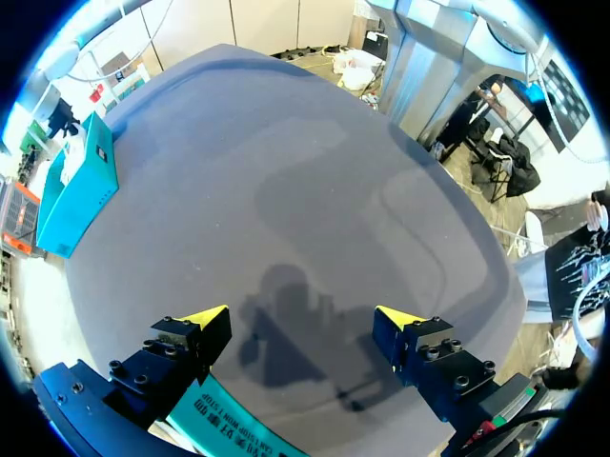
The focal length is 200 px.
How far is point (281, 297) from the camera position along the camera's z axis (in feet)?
0.945

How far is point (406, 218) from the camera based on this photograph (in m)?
0.338

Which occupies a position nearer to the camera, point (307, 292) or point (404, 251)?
point (307, 292)

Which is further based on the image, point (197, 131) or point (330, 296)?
point (197, 131)

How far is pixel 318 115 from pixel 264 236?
0.309 metres

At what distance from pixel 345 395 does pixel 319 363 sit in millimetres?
79

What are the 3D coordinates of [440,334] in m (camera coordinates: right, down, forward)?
(0.060, 0.045, 0.065)

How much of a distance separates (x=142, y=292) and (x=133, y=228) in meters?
0.137

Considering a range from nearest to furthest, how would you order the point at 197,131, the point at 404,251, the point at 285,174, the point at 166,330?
the point at 166,330 < the point at 404,251 < the point at 285,174 < the point at 197,131

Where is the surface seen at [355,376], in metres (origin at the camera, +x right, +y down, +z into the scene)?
(0.081, 0.226, 0.251)

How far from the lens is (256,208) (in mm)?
331

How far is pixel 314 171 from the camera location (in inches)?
14.10

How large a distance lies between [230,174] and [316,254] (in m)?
0.217

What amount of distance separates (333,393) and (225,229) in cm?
32.1

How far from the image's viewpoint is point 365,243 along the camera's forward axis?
320mm

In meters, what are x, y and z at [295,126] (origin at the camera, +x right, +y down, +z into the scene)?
(-0.017, -0.233, 0.396)

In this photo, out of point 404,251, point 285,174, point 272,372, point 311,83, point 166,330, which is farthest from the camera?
point 311,83

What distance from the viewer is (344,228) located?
0.326 metres

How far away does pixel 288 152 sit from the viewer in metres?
0.370

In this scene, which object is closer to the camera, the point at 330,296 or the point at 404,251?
the point at 330,296

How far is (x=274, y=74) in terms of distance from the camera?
0.473m

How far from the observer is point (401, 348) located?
0.077 meters

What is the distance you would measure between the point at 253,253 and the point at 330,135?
287mm
